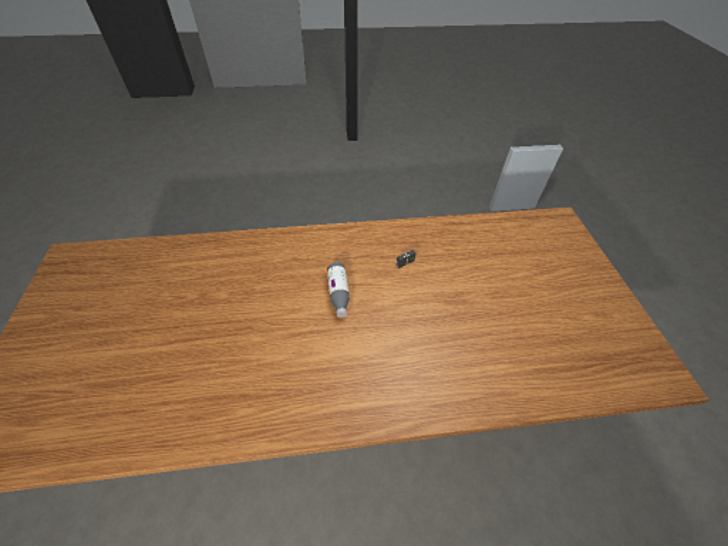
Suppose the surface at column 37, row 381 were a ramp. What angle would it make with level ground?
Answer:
0°
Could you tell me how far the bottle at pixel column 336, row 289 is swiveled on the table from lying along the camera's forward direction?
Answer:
10°
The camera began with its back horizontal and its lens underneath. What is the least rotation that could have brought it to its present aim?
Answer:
39°
